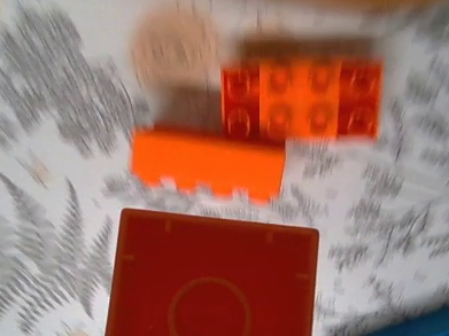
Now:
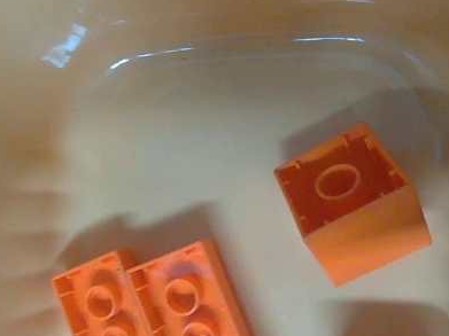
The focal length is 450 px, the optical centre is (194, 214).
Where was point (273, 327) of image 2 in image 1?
out of view
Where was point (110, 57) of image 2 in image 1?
out of view
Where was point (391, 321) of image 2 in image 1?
out of view
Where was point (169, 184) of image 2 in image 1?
out of view
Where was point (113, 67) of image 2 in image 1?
out of view
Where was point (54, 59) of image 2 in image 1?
out of view
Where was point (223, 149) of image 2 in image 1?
out of view
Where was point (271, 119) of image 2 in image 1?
out of view
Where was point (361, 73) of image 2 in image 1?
out of view
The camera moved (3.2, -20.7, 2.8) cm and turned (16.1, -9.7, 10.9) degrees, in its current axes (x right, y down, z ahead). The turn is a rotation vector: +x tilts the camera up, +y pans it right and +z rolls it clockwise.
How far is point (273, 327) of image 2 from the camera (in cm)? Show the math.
Match in image 1: out of view, so can't triangulate
Estimated depth: about 16.0 cm
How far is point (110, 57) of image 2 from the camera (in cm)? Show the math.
Match in image 1: out of view, so can't triangulate
Estimated depth: about 16.4 cm
